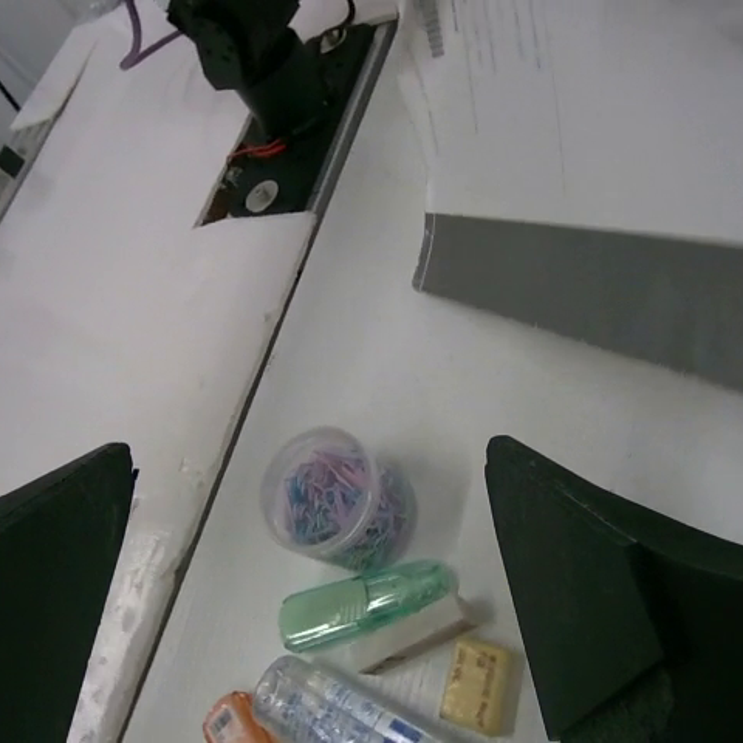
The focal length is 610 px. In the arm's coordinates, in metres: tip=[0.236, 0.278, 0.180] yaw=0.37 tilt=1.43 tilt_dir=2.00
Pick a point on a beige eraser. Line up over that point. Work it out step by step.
Beige eraser: pixel (479, 669)
Spot straight below the gripper: (476, 584)
Gap right in the picture ≈ 0.000 m
Gap up in the picture ≈ -0.036 m
Picture right, in the arm's axes = (cos(yaw), sin(yaw)) = (cos(0.37), sin(0.37)) = (0.932, 0.362)
Picture up, in the arm's axes = (-sin(yaw), cos(yaw)) = (-0.362, 0.932)
Move = gap right × picture right + gap up × picture up = 0.000 × (0.932, 0.362) + (-0.036) × (-0.362, 0.932) = (0.013, -0.034) m
New position = tip + move = (0.236, 0.278) + (0.013, -0.034) = (0.249, 0.244) m
Distance to move = √(0.013² + (-0.034)²) = 0.036 m
Lined up before moving (within 0.02 m)? 0.036 ≥ 0.02, so no
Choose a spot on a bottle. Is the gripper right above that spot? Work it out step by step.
Bottle: pixel (335, 612)
Spot straight below the gripper: (476, 584)
Gap right in the picture ≈ -0.066 m
Gap up in the picture ≈ -0.008 m
Picture right, in the arm's axes = (cos(yaw), sin(yaw)) = (cos(0.37), sin(0.37)) = (0.932, 0.362)
Picture up, in the arm's axes = (-sin(yaw), cos(yaw)) = (-0.362, 0.932)
Move = gap right × picture right + gap up × picture up = -0.066 × (0.932, 0.362) + (-0.008) × (-0.362, 0.932) = (-0.059, -0.031) m
New position = tip + move = (0.236, 0.278) + (-0.059, -0.031) = (0.177, 0.247) m
Distance to move = √((-0.059)² + (-0.031)²) = 0.067 m
Lined up (within 0.02 m)? 0.067 ≥ 0.02, so no
